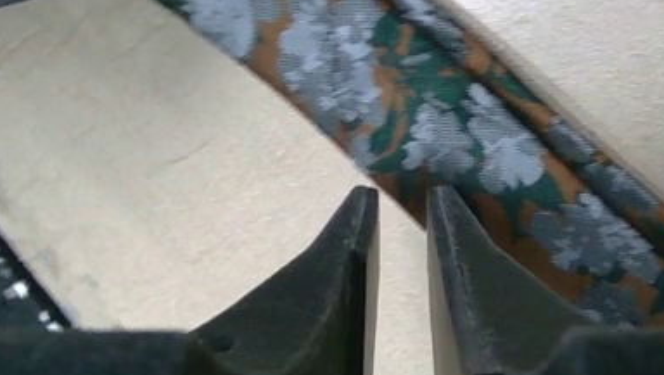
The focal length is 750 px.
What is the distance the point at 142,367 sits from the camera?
0.116 ft

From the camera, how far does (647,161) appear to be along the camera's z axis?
0.452ft

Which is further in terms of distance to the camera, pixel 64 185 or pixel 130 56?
pixel 64 185

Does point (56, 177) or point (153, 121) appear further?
point (56, 177)

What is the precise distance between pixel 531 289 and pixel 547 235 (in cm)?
5.2

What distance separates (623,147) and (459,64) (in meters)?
0.035

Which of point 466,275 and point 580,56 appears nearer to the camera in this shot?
point 466,275

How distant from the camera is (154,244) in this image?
0.757 feet

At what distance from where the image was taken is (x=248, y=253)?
21.0 centimetres

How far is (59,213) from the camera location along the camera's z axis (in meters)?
0.252

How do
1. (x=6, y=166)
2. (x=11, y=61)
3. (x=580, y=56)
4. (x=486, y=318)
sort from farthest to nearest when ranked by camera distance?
(x=6, y=166)
(x=11, y=61)
(x=580, y=56)
(x=486, y=318)

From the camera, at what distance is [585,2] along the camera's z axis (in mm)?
133

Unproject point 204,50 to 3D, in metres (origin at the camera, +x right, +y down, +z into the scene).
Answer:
(-0.032, -0.035, 0.191)

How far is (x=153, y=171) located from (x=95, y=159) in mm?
23

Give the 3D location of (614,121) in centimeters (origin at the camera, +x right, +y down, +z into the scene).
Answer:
(5.4, -1.2, 13.9)

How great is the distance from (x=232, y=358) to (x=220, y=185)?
0.137 m

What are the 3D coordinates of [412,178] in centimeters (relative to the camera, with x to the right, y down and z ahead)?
(1.6, -0.2, 15.2)

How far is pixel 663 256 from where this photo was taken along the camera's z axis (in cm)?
13.4

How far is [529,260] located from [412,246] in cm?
4.0

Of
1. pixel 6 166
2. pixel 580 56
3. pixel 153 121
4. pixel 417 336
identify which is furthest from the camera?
pixel 6 166

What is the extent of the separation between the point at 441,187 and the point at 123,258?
0.438 feet

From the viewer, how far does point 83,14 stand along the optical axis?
0.212m

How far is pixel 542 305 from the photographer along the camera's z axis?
8.6 cm
